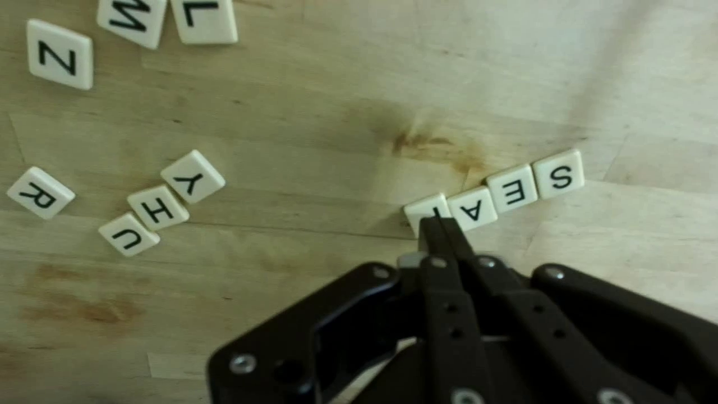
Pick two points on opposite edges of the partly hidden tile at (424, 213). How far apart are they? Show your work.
True span: about 1.9 cm
Opposite edges: (408, 222), (447, 202)
Span in pixels = sqrt((447 - 408)^2 + (222 - 202)^2) = 44 px
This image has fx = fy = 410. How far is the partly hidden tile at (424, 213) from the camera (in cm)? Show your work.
Depth = focal length * true span / span in pixels = 410 * 1.9 / 44 = 17.7 cm
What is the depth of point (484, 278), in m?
0.119
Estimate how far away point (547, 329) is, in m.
0.090
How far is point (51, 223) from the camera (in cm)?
18.3
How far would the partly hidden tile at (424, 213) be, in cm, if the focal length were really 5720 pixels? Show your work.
Depth = focal length * true span / span in pixels = 5720 * 1.9 / 44 = 247.0 cm
